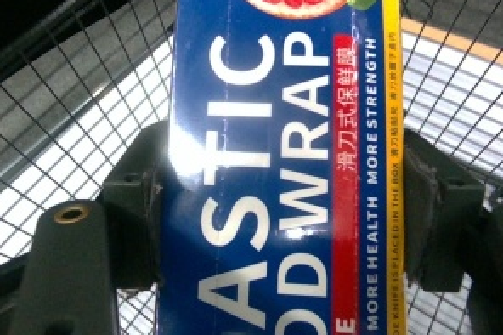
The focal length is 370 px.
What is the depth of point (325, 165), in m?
0.067
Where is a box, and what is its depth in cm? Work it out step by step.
Pixel: (281, 250)
Opposite edges: (170, 130), (401, 130)
Size in the image = 401 - 170 = 231 px
Actual size ~ 4.3 cm
Depth = focal length * actual size / size in the image = 370 * 4.3 / 231 = 6.9 cm
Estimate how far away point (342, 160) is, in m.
0.067
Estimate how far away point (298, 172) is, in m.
0.067
